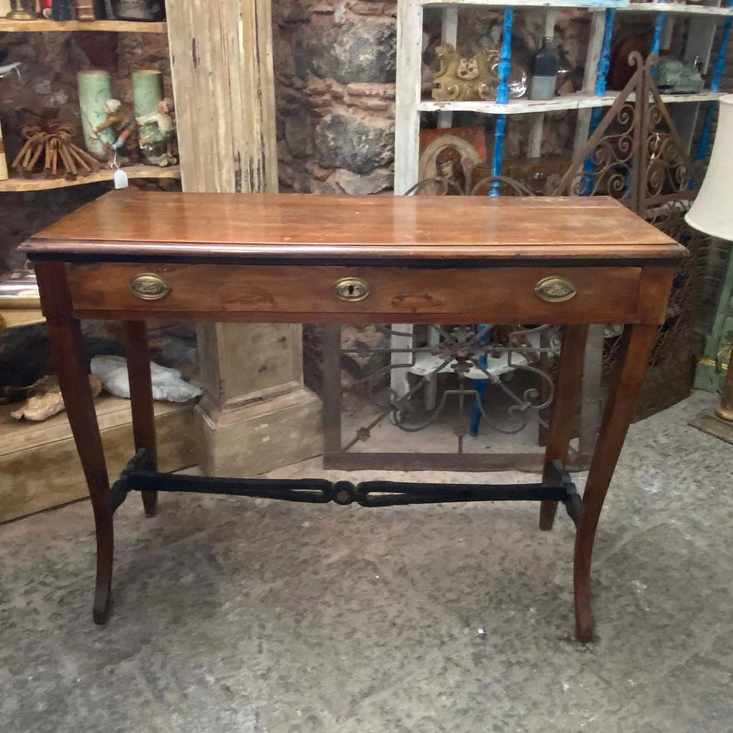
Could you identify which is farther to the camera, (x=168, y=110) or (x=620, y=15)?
(x=620, y=15)

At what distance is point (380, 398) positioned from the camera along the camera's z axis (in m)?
2.73

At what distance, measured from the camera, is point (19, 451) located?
2109mm

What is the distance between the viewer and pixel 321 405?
2473 millimetres

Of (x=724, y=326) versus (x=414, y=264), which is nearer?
(x=414, y=264)

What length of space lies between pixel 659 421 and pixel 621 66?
134 centimetres

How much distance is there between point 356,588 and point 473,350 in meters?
0.82

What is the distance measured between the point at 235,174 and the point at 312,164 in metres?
0.47

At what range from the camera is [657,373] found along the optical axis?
2.80m

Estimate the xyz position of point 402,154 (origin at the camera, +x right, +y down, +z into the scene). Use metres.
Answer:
(0.12, -0.68, 2.31)

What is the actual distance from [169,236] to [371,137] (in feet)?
3.66

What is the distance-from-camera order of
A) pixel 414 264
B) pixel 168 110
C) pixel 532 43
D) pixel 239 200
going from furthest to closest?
pixel 532 43 → pixel 168 110 → pixel 239 200 → pixel 414 264

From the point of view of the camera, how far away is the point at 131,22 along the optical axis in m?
1.93

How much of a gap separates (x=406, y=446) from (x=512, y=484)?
65cm

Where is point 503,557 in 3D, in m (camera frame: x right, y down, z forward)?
(0.39, 0.55, 2.07)

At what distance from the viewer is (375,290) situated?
1.42 metres

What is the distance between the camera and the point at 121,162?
2176mm

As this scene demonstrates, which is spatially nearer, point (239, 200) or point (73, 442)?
point (239, 200)

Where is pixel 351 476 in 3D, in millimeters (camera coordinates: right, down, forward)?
(-51, 369, 2426)

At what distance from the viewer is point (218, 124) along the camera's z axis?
201cm

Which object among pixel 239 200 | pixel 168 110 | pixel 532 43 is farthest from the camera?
pixel 532 43

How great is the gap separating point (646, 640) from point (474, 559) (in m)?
0.49

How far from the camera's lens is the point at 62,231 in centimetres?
144
